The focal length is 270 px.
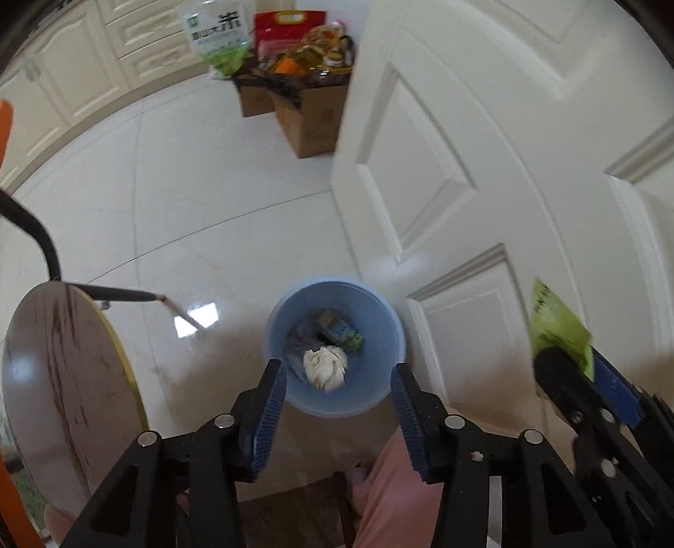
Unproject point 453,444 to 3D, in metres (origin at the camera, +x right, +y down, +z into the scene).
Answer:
(0.033, 0.047, 0.062)

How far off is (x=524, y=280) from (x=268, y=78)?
80.9cm

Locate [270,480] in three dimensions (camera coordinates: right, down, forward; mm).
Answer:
(-184, 557, 590)

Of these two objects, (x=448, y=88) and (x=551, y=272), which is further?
(x=448, y=88)

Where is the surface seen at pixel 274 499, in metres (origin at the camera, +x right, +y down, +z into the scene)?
(-0.176, 0.620, 0.569)

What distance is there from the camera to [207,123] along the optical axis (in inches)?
36.36

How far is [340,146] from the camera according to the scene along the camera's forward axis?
68.5cm

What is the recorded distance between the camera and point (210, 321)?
2.312ft

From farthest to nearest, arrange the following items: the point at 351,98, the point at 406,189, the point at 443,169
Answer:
the point at 351,98
the point at 406,189
the point at 443,169

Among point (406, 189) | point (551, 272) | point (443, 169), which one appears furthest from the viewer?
point (406, 189)

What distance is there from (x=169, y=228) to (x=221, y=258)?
0.227 metres

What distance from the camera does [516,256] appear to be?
24.1 centimetres

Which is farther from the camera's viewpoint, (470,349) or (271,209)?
(271,209)

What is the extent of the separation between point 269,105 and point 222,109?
22.3 cm

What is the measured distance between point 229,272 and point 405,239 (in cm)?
50.5

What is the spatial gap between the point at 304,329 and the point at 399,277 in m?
0.288

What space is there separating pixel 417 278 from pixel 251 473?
445mm

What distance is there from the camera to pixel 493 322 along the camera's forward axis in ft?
1.002

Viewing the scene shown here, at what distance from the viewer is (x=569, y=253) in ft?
0.570

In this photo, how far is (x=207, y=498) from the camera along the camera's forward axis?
0.043 m

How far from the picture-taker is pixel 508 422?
29.0 centimetres

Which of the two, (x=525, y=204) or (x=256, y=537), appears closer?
(x=525, y=204)

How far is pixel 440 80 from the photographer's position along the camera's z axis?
258mm
